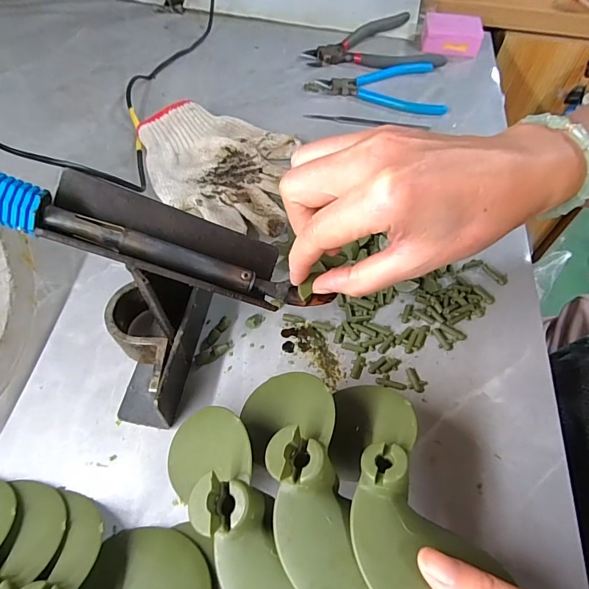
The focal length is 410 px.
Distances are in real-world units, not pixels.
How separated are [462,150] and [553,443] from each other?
0.211 m

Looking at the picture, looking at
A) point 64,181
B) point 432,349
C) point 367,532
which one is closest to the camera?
point 367,532

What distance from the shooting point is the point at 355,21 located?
627 mm

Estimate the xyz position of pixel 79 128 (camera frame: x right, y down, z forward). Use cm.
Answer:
(-23.2, -17.3, 46.4)

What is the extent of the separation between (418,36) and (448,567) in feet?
2.198

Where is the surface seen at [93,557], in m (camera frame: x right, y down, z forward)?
(-0.107, 0.141, 0.197)

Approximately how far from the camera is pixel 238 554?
0.562ft

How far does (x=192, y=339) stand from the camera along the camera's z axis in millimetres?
312

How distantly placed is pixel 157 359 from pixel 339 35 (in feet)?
1.824

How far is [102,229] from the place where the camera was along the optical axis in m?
0.233

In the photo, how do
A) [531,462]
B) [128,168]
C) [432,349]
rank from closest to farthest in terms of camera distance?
[531,462] < [432,349] < [128,168]

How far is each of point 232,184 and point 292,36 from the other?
1.044ft

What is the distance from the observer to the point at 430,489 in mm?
250

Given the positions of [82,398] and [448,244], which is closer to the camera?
[448,244]

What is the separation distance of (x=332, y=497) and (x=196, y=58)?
1.850 ft

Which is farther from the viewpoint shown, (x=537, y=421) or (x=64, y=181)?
(x=537, y=421)

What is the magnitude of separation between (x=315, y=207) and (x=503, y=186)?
9.4 cm

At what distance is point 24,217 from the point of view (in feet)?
0.710

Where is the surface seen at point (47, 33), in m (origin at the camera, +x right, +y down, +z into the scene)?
(-0.339, -0.349, 0.610)

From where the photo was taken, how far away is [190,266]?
24.9 cm

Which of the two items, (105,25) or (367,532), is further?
(105,25)

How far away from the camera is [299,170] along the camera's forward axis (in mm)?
228

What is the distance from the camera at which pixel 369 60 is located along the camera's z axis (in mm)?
565
